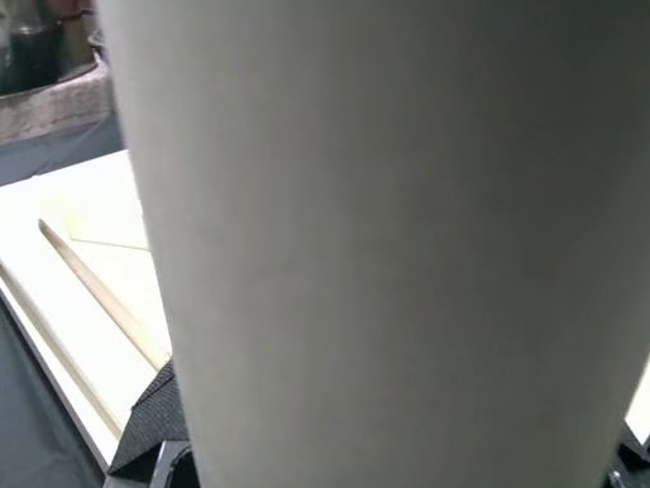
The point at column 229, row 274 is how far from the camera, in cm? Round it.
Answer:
Estimated at 5 cm.
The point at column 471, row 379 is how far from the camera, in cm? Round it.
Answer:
Estimated at 5 cm.
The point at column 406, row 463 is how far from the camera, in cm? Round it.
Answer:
Estimated at 5 cm.
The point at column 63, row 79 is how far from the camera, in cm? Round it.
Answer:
Estimated at 96 cm.
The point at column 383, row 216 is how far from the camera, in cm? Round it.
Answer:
Estimated at 4 cm.
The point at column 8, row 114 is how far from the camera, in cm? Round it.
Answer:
Estimated at 88 cm.
